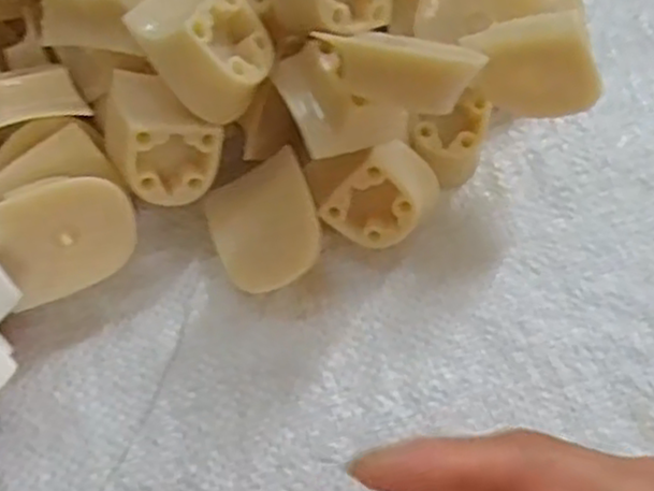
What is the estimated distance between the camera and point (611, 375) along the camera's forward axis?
281 millimetres

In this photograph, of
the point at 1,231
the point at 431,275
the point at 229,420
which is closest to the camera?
the point at 1,231

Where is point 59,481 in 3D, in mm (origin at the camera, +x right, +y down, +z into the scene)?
(-88, 78, 250)

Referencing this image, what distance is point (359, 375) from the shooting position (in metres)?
0.274

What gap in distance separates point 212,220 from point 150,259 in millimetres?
28

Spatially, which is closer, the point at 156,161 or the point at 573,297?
the point at 156,161

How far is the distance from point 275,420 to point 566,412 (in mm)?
101

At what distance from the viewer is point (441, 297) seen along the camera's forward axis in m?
0.291

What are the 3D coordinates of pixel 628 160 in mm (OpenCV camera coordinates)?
(120, -33, 321)

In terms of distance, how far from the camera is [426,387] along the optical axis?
0.274 metres

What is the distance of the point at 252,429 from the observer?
10.33 inches

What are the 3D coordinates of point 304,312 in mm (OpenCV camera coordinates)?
(-8, 24, 282)

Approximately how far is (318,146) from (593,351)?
0.406 feet

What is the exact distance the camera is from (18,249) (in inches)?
9.47

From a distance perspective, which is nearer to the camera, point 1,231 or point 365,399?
point 1,231

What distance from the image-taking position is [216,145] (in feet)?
0.855

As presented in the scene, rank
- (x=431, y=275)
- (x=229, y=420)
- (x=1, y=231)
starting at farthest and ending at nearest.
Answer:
(x=431, y=275), (x=229, y=420), (x=1, y=231)

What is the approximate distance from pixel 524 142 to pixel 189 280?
0.478ft

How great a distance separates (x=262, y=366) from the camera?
272mm

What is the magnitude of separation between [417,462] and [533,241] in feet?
0.457

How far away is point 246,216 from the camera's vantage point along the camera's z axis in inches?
10.95

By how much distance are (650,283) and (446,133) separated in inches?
3.70
